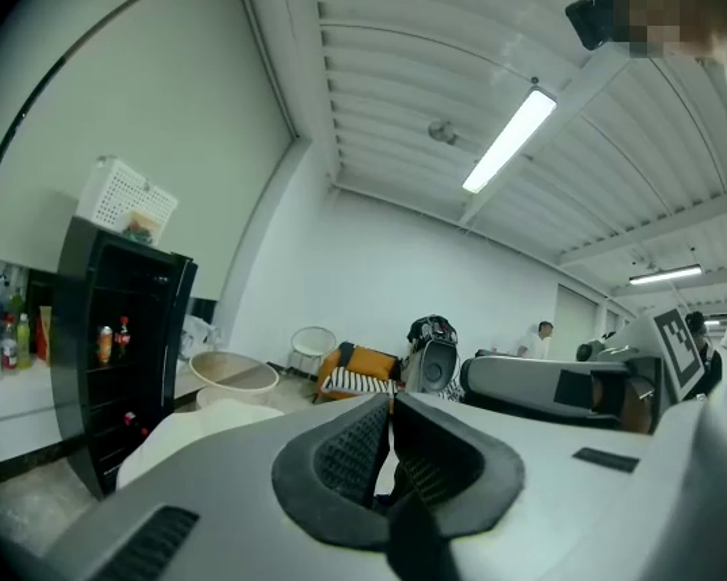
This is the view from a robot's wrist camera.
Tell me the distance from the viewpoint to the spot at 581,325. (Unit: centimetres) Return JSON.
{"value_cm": 254.2}
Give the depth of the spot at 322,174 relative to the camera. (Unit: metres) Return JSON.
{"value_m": 2.486}
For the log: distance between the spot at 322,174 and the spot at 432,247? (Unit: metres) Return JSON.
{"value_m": 1.792}
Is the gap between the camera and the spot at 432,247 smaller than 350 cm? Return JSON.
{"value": true}
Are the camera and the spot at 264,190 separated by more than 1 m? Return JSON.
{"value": true}
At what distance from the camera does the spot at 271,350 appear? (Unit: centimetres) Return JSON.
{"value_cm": 251.8}
